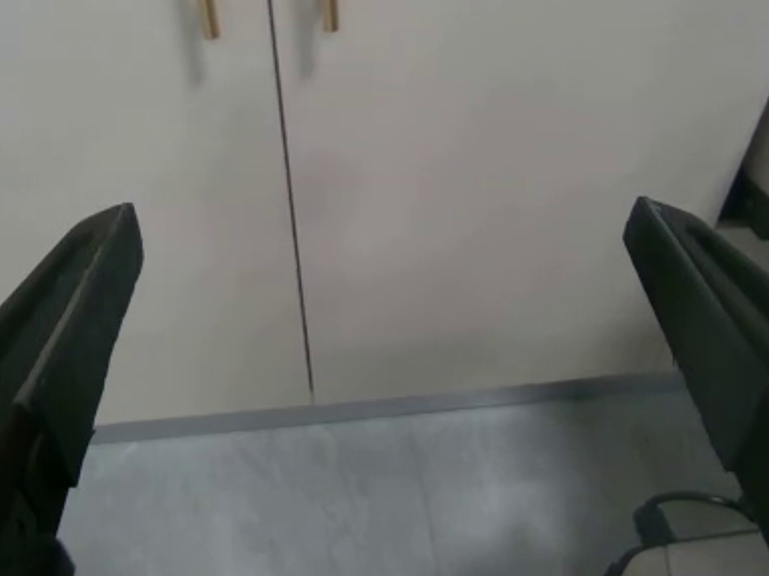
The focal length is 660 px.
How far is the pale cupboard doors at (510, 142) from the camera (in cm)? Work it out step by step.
Physical span ≈ 39.6 cm
Endpoints: (292, 142), (745, 142)
Apparent span = 745 − 292 = 453 px
Distance = focal length × physical span ÷ apparent span = 660 × 39.6 ÷ 453 = 57.7 cm
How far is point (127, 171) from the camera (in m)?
0.525
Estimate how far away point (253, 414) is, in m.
0.829
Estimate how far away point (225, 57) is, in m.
0.474
